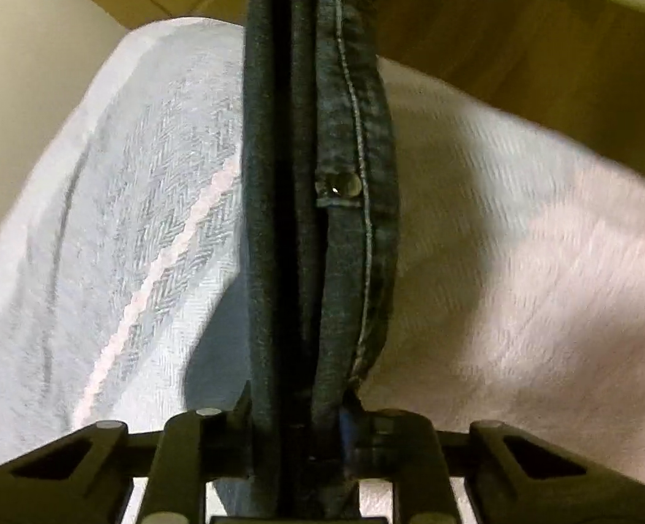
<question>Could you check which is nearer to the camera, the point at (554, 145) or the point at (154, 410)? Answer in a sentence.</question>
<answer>When the point at (554, 145) and the point at (154, 410) are compared by distance to the camera, the closer is the point at (554, 145).</answer>
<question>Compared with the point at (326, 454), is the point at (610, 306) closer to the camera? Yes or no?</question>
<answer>No.</answer>
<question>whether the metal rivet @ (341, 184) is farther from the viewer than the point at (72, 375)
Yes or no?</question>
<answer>No.</answer>
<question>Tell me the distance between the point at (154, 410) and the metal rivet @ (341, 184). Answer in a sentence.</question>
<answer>Taking depth into account, the point at (154, 410) and the metal rivet @ (341, 184) are 13.8 in apart.</answer>
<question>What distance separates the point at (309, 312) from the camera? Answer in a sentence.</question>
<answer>From the viewpoint of this photo, the point at (309, 312) is 4.4 in away.</answer>
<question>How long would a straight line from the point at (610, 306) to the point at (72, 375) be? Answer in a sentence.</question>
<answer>Taking depth into account, the point at (610, 306) and the point at (72, 375) are 20.8 in apart.</answer>
